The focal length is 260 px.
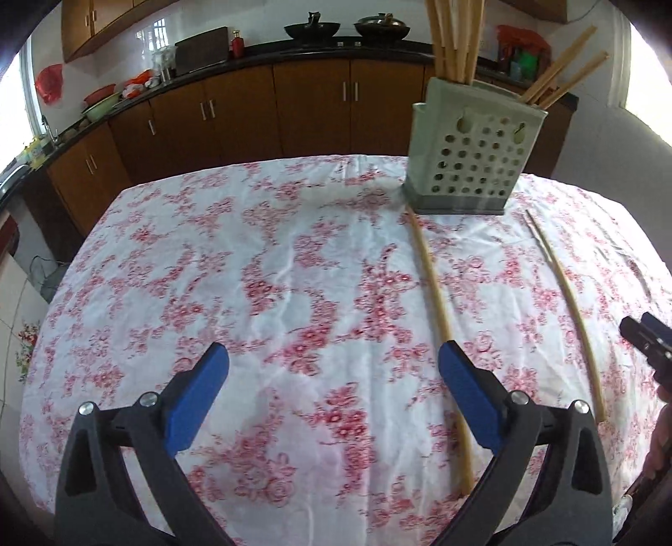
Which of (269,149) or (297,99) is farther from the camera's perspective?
(269,149)

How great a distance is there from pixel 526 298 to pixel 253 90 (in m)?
1.38

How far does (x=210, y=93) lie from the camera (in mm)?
980

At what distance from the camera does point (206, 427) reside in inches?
5.05

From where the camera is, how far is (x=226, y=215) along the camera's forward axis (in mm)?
260

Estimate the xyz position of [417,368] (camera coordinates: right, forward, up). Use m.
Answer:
(0.054, 0.155, -0.062)

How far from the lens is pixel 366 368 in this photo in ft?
0.52

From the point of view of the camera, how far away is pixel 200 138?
3.867 ft

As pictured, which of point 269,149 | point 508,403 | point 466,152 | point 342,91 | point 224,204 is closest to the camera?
point 508,403

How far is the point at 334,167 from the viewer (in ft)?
1.04

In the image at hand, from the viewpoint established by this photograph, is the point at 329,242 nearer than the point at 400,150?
Yes

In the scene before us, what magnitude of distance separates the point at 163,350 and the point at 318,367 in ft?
0.40

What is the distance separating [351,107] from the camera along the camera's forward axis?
1.12 metres

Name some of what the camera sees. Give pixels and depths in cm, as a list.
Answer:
- flowered tablecloth (273,273): 20.7 cm
- pale green perforated utensil holder (472,161): 20.6 cm

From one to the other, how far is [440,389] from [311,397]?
83 mm

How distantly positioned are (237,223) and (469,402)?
0.816ft

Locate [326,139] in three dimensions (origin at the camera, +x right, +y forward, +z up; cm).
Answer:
(-4.4, 126.4, 73.0)

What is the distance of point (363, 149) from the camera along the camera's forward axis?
132.0cm
